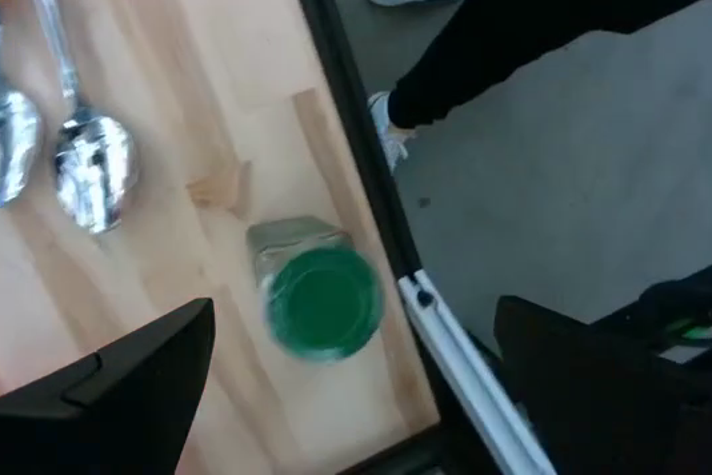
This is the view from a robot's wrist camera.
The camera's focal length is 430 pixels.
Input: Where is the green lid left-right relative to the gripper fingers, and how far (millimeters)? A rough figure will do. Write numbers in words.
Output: left by eight millimetres
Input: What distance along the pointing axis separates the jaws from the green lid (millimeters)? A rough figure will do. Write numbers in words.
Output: thirty-nine millimetres
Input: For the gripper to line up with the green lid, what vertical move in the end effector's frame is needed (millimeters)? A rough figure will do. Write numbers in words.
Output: down by twenty-four millimetres
